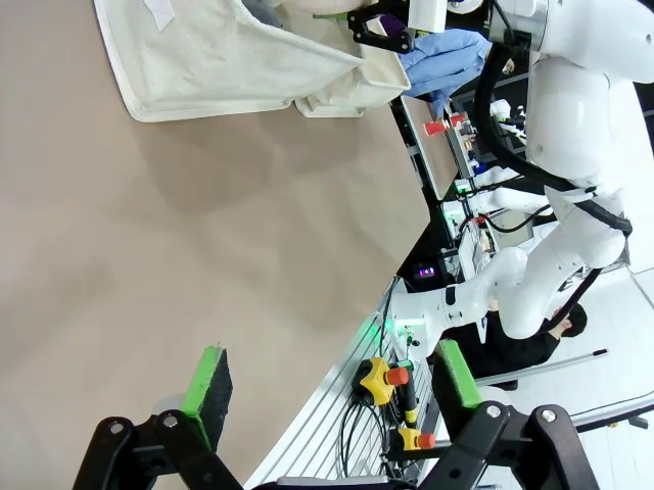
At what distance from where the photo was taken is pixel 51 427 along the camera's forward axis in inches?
6.28

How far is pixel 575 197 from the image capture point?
1.155ft

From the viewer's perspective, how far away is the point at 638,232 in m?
3.243

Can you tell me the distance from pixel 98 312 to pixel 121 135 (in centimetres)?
14.3

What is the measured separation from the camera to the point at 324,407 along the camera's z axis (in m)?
0.643

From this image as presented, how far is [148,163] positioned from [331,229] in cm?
29.4

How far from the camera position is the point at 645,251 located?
3.234 m

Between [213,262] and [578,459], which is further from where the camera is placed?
[213,262]

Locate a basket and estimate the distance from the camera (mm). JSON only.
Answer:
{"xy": [226, 61], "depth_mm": 251}

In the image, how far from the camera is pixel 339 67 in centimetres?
39.4

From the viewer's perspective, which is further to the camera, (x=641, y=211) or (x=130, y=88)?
(x=641, y=211)

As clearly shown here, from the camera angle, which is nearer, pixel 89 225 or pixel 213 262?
pixel 89 225

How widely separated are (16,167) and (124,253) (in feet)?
0.337

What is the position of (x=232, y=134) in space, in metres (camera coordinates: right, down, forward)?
(-0.103, -0.128, 0.384)

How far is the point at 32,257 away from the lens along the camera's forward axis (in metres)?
0.180

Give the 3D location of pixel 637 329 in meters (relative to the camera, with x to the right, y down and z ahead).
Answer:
(2.913, 0.738, 2.541)

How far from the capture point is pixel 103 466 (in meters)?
0.068

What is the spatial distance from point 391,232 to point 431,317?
32.2 cm
